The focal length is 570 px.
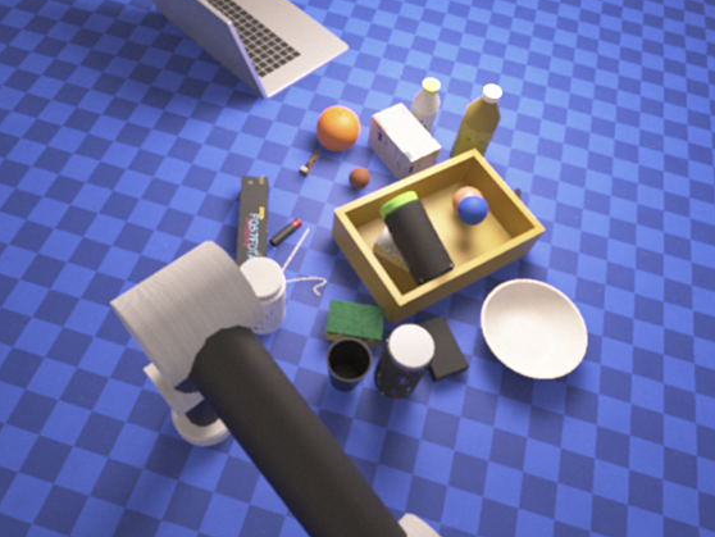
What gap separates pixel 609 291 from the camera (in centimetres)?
100.9

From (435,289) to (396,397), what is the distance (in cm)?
18.0

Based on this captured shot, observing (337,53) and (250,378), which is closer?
(250,378)

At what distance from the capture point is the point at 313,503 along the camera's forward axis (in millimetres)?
364

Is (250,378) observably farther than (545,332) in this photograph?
No

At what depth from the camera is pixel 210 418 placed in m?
0.762

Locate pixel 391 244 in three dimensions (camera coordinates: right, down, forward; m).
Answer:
(0.058, -0.042, 0.972)

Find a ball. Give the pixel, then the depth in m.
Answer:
(472,210), 0.957 m

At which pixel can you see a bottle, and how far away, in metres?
[478,123], 1.010 metres

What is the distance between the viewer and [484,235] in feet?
3.403

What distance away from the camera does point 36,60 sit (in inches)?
44.71

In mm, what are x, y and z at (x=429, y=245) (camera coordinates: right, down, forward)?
(114, -36, 893)

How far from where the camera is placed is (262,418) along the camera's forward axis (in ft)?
1.192

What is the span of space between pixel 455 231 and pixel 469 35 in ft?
1.829

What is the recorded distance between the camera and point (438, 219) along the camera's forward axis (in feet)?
3.423

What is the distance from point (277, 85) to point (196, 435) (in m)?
0.717

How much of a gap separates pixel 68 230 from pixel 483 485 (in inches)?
30.87

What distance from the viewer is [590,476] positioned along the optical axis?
2.769ft

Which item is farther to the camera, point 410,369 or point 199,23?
point 199,23

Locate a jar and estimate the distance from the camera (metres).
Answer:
(417, 239), 0.893 metres
